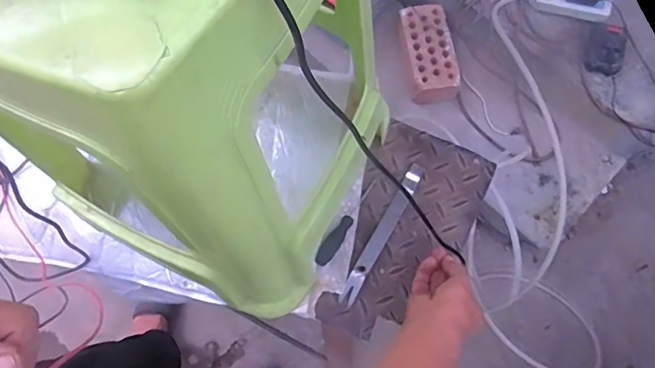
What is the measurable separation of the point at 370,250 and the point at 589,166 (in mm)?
724

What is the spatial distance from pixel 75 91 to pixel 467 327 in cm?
41.6

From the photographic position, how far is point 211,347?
132.9 cm

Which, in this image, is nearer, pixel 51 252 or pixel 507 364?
pixel 51 252

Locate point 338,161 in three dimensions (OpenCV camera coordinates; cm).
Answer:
(1.2, -2.5, 56.5)

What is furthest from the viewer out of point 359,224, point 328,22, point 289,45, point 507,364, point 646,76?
point 507,364

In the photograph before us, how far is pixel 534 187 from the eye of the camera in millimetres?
1164

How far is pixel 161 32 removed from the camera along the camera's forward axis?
0.273 m

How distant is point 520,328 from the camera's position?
4.270 ft

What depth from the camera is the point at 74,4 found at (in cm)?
28.2

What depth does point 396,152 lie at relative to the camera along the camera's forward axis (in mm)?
742

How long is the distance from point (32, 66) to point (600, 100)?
1.110 metres

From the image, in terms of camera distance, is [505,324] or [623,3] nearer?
[623,3]

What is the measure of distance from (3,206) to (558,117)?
1.093 m

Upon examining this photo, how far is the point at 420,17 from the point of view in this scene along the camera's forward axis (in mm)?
1225

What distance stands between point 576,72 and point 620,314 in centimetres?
63.0

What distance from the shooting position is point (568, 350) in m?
1.240

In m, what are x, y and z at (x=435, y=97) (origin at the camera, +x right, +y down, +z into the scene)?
(0.255, -0.206, 1.202)

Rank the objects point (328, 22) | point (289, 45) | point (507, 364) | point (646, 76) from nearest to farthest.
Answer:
point (289, 45) → point (328, 22) → point (646, 76) → point (507, 364)

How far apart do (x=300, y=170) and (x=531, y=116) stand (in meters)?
0.692

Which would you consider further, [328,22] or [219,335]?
[219,335]

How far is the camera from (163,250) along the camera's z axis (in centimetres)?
55.5

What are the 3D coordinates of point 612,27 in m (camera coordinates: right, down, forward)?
(0.608, -0.335, 1.085)
